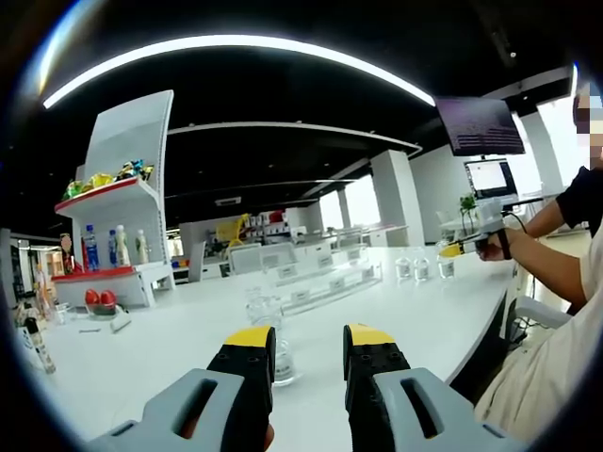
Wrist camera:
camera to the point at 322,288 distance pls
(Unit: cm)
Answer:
About 50.1 cm
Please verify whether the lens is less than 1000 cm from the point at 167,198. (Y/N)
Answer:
Y
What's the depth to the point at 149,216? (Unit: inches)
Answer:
About 32.8 in
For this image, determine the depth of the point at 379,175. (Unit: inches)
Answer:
About 185.7 in
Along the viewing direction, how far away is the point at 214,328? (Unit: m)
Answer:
About 0.399 m
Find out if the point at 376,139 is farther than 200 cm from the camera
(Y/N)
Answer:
Y
